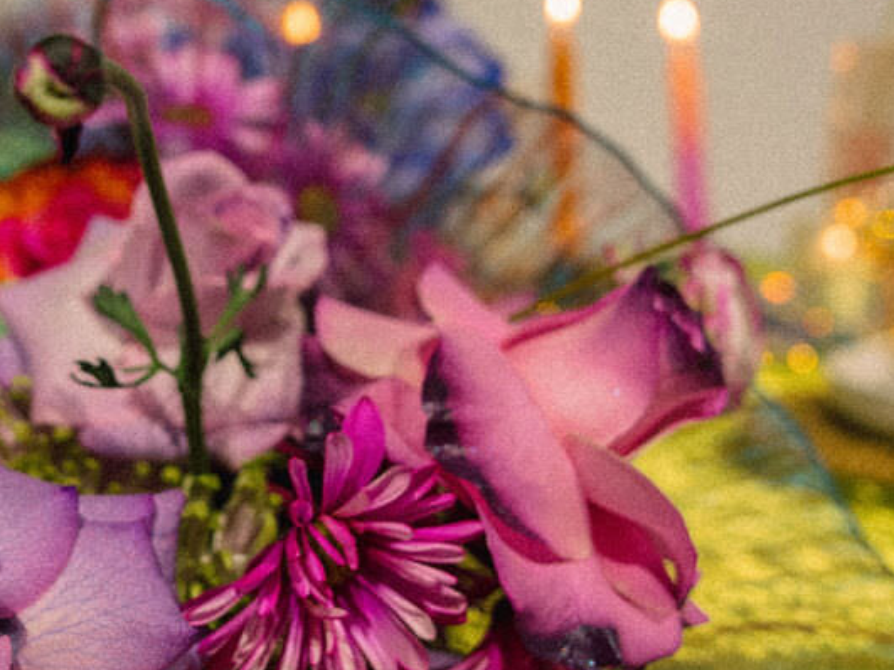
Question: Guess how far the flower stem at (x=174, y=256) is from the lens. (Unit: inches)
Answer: roughly 14.0 in

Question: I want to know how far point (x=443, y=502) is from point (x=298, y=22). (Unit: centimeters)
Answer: roughly 22.5 cm

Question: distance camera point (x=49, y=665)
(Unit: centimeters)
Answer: roughly 35.7 cm

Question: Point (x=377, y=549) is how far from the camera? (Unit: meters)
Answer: roughly 0.374 m

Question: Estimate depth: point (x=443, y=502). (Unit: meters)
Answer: roughly 0.374 m

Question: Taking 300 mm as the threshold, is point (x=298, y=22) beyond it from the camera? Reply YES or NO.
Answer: YES

